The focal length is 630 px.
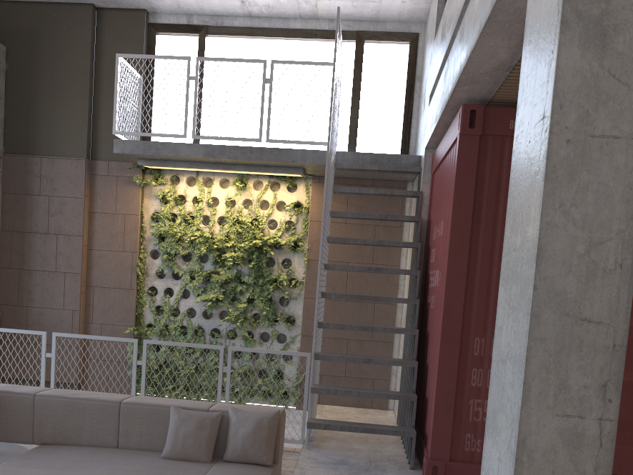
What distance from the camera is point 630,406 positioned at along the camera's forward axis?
4942 mm

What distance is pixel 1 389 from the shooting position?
4269 millimetres

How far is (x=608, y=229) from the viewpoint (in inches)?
86.4

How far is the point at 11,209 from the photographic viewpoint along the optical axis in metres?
8.52

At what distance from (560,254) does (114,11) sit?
8.03 m

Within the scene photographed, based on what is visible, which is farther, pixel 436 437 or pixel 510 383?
pixel 436 437

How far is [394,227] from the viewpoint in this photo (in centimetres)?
824

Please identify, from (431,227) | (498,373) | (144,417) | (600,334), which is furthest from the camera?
(431,227)

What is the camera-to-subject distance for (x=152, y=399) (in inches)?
171

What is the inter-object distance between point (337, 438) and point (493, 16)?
13.9 ft

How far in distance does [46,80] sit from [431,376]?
254 inches

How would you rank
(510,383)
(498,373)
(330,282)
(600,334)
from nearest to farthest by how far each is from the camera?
(600,334)
(510,383)
(498,373)
(330,282)

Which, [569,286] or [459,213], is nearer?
[569,286]

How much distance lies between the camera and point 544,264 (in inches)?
86.5

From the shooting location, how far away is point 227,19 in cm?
878

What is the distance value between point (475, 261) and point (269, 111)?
349 centimetres

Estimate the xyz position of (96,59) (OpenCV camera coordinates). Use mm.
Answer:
(-2936, -2334, 8737)

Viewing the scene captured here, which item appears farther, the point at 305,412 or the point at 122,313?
the point at 122,313

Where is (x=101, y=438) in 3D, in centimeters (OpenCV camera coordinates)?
(-150, 139, 416)

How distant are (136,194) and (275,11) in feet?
9.72

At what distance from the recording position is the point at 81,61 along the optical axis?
8620 mm

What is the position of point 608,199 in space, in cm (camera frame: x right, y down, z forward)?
(99, -12, 220)

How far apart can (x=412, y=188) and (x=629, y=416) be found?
4125mm
